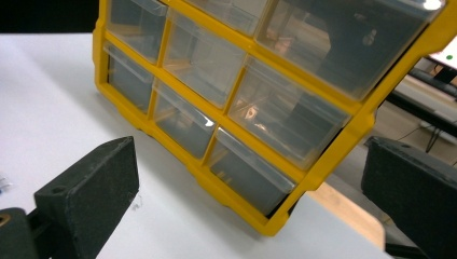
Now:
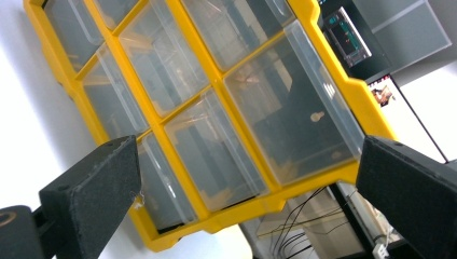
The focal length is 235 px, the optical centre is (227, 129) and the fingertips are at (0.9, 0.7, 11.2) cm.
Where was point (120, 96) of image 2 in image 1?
[184, 111]
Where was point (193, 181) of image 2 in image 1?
[280, 153]
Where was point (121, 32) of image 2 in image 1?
[162, 63]
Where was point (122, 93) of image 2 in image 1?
[183, 106]
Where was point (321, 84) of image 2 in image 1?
out of view
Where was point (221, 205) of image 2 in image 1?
[312, 158]
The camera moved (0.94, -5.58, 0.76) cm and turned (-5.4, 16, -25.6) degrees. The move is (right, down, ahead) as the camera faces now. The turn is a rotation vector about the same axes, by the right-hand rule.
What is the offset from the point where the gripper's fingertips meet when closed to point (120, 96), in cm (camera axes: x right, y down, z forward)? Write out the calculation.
Same point in image 1: (184, 111)
Lens distortion: small
Corrected for the turn = (184, 111) rotated by (5.4, -16, 25.6) degrees = (131, 52)
Parallax in y = 52 - 96 = -44 px
Pixels from centre = 52 - 129 = -77 px
Depth = (focal length × move down - pixels from centre × move ahead) / parallax = (235 × (-5.58) - (-77) × 0.76) / (-44) = (-1311.3 - (-58.52)) / (-44) = -1252.78 / (-44) = 28.5 cm
Right of the camera ≈ -13.1 cm
Down from the camera ≈ -4.0 cm
From the fingertips = (right, down, depth) - fingertips = (-13.1, -4.0, 28.5) - (0.9, 0.7, 11.2) = (-14.0, -4.7, 17.3) cm
Would closing now pinch that exact spot? no
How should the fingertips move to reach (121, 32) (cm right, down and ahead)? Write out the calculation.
Same point in image 1: (162, 63)
Lens distortion: small
Corrected for the turn = (162, 63) rotated by (5.4, -16, 25.6) degrees = (129, -11)
Parallax in y = -11 - 32 = -43 px
Pixels from centre = -11 - 129 = -140 px
Depth = (focal length × move down - pixels from centre × move ahead) / parallax = (235 × (-5.58) - (-140) × 0.76) / (-43) = (-1311.3 - (-106.4)) / (-43) = -1204.9 / (-43) = 28.0 cm
Right of the camera ≈ -12.8 cm
Down from the camera ≈ -11.5 cm
From the fingertips = (right, down, depth) - fingertips = (-12.8, -11.5, 28.0) - (0.9, 0.7, 11.2) = (-13.7, -12.2, 16.8) cm
Would closing now pinch that exact spot? no
